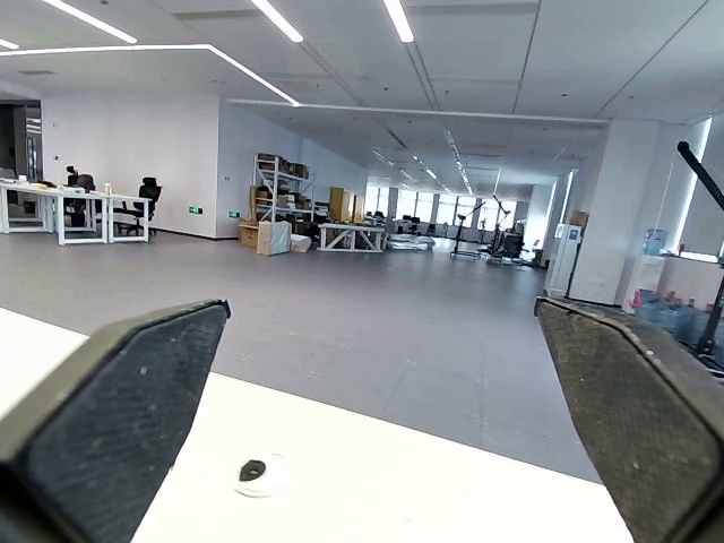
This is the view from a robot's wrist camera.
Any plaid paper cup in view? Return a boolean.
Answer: False
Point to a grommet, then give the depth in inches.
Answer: <255, 468>, 12.9 in
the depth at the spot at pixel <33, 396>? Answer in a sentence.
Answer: Judging by eye, the spot at pixel <33, 396> is 2.1 in from the camera.
